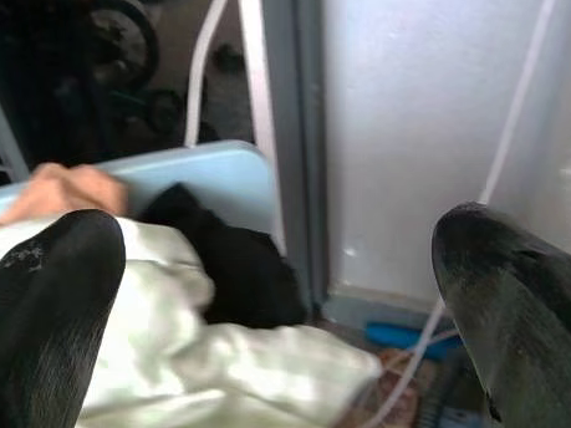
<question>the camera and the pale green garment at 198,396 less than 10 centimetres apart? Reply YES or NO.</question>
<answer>NO</answer>
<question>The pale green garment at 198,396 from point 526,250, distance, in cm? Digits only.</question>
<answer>26.8</answer>
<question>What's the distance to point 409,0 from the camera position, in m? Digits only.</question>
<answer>0.724</answer>
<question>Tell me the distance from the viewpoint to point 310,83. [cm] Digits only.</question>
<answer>84.2</answer>
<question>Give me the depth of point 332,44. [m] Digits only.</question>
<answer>0.802</answer>
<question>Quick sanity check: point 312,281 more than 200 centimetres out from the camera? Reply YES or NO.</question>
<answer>NO</answer>
